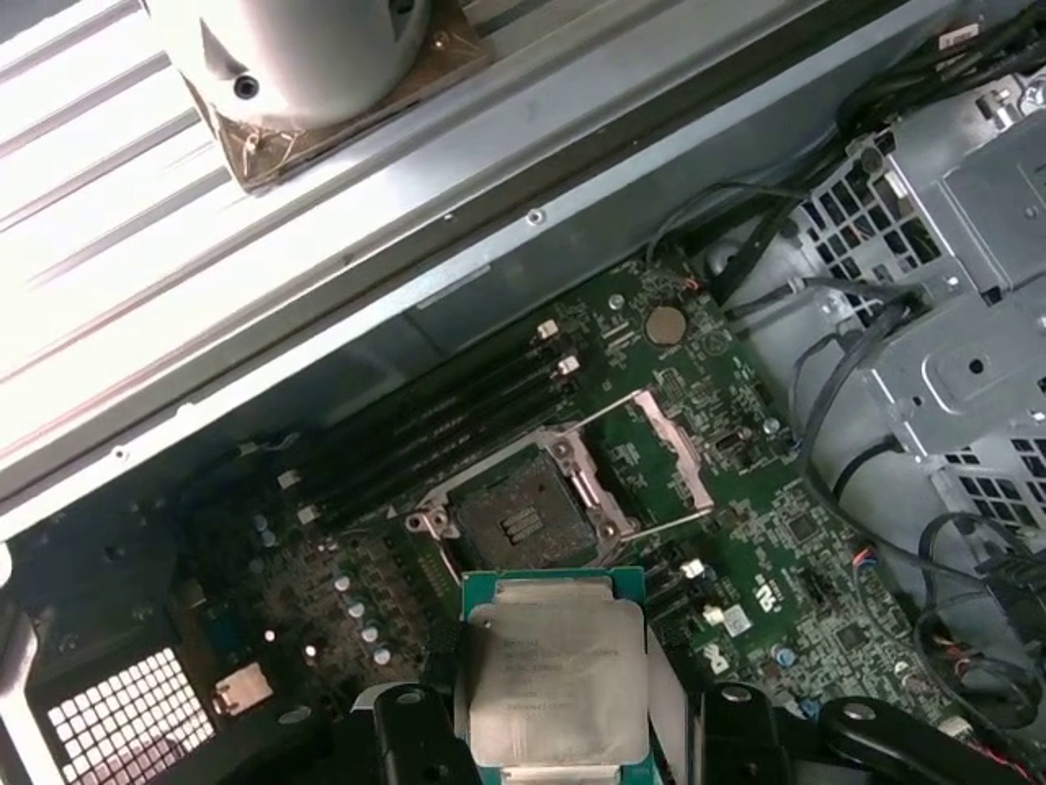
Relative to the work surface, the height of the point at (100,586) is 11.6 centimetres.
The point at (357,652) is 1.9 centimetres above the work surface.
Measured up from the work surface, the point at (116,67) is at 0.0 centimetres.
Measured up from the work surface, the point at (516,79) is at 0.0 centimetres.
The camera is 35.0 centimetres above the work surface.
